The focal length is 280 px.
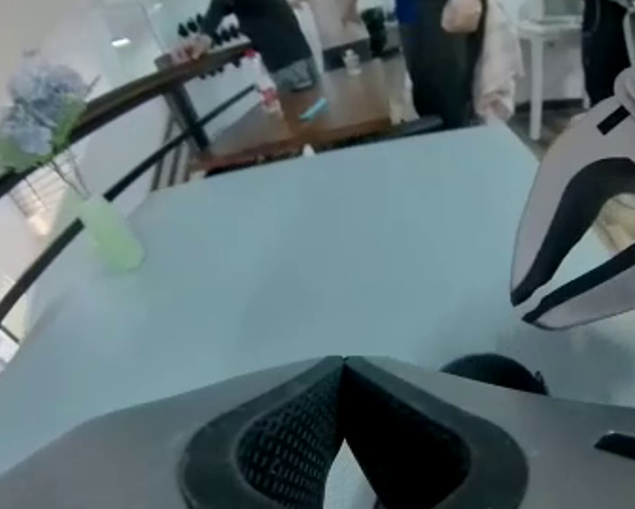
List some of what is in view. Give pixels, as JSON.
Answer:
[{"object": "case", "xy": [492, 373]}]

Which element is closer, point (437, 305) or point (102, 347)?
point (437, 305)

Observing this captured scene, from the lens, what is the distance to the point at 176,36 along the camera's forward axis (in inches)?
137.67

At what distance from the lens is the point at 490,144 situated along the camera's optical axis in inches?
13.78

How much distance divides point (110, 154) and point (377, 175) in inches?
100.55

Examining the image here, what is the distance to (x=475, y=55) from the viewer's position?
69.4 cm

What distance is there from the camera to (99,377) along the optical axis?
27.0cm

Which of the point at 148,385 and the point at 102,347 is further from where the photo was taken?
the point at 102,347

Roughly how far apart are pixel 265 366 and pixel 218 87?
4.207 metres

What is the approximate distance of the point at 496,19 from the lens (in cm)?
57.4

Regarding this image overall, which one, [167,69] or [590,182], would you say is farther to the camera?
[167,69]

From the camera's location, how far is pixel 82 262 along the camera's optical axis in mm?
497

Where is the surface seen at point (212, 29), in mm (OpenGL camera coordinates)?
(-494, 997, -1022)

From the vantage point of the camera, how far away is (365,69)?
43.49 inches

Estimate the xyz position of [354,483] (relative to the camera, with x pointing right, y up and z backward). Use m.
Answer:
(0.020, -0.139, -0.151)

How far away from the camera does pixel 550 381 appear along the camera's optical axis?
146 millimetres

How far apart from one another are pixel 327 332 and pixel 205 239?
0.839 feet

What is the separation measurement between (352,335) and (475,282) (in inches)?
4.35
